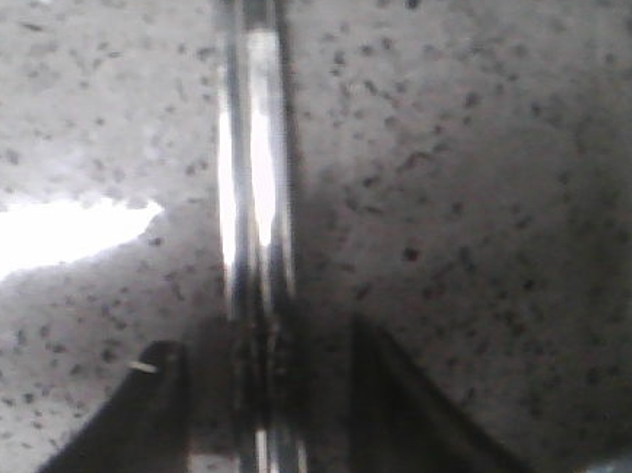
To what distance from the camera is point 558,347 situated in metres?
0.129

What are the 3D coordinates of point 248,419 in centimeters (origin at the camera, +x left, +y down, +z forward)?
(1.2, 3.2, 12.9)

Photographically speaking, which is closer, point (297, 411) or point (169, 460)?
point (169, 460)

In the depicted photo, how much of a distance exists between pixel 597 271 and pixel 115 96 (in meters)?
0.086

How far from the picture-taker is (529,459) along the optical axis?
0.134 meters

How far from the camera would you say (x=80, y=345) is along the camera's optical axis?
0.410 ft

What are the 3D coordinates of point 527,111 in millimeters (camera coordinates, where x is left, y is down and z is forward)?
(-34, -20, 119)

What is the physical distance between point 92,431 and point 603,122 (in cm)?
9.1

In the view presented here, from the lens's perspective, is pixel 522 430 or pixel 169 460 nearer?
pixel 169 460

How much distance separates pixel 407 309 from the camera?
0.126m

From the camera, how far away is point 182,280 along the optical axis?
123mm

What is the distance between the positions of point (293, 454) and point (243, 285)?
0.032m

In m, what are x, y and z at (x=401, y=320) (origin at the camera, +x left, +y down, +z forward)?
(-0.015, 0.015, 0.127)

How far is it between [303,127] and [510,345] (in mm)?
52

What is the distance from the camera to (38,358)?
12.5 cm

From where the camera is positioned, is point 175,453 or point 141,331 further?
point 141,331

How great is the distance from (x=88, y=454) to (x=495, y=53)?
85 millimetres

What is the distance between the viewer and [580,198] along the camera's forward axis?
123mm

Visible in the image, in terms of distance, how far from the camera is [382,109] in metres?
0.118

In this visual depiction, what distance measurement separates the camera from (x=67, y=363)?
126 mm

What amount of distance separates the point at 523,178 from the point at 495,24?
0.026 m
